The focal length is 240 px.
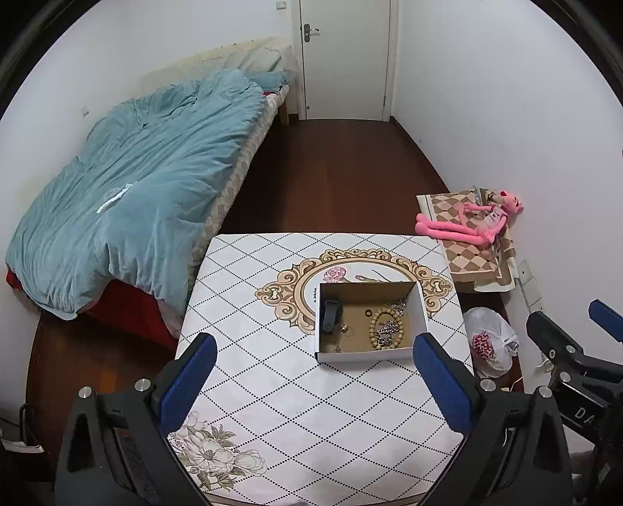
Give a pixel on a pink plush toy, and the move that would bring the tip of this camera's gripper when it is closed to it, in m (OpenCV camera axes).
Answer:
(475,226), offset (0.708, -0.202, 0.731)

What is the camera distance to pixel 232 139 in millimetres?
723

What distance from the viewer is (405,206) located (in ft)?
4.28

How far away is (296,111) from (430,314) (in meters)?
2.33

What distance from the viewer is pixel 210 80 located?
126.3cm

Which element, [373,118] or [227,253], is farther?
[373,118]

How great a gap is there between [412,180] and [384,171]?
202mm

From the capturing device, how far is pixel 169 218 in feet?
1.42

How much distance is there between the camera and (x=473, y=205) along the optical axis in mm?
853

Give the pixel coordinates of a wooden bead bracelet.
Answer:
(376, 323)

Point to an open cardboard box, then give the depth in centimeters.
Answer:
(423,311), 36.0 centimeters

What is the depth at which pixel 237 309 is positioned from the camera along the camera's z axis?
0.45 metres

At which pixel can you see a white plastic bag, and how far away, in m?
(491, 343), 0.616 m

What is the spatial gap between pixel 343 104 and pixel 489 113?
163.1 centimetres

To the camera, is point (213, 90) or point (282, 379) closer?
point (282, 379)

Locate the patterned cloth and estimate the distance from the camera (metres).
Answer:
[273,389], 0.357 metres

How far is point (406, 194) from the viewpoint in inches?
54.02

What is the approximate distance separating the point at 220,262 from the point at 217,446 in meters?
0.39

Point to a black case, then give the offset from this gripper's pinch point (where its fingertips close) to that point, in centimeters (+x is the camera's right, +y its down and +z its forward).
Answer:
(331, 315), offset (2.9, 4.9, 25.2)

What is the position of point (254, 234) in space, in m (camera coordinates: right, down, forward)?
(-0.142, -0.072, 0.562)

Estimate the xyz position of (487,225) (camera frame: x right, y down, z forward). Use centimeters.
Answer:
(68.6, -15.4, 75.1)

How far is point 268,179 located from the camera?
1476 millimetres
